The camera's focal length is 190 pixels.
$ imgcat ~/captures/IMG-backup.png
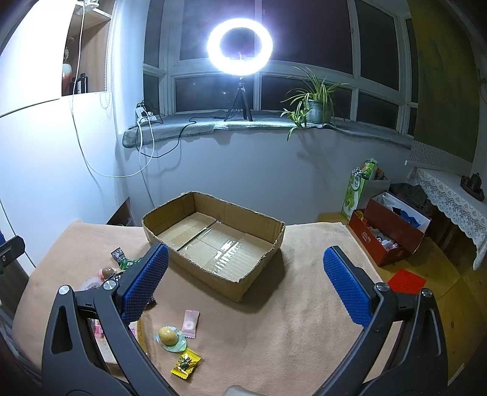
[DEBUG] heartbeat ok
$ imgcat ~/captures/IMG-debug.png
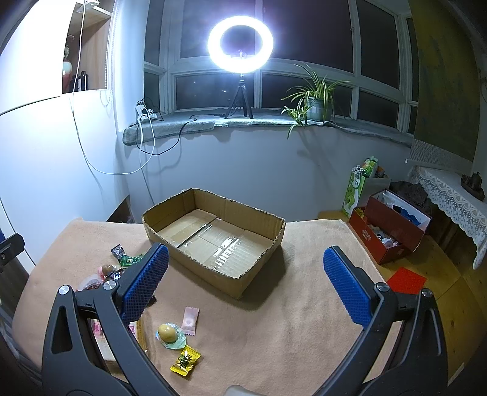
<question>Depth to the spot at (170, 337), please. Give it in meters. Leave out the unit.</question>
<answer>0.186</answer>
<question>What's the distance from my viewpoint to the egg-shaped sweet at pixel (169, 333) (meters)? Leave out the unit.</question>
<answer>0.188</answer>
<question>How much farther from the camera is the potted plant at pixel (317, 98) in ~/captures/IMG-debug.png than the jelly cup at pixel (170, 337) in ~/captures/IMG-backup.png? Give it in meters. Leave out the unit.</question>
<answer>0.448</answer>
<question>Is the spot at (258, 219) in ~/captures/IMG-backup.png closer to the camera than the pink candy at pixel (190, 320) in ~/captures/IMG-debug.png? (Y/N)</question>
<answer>N</answer>
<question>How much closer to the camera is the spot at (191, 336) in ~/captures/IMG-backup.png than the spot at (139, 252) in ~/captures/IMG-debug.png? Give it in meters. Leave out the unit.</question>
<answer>0.137</answer>
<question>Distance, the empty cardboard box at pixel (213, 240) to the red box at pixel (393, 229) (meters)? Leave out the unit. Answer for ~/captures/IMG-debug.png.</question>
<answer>0.707</answer>
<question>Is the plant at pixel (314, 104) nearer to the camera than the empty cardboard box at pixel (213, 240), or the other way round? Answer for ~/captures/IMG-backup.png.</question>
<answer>empty cardboard box</answer>
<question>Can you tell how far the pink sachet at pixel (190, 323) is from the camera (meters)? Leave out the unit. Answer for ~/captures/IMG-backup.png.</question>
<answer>0.222</answer>
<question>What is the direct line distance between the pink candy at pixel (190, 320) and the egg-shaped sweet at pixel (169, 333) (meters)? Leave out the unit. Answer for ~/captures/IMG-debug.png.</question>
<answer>0.043</answer>
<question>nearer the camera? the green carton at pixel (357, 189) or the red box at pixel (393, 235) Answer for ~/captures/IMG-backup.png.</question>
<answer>red box</answer>
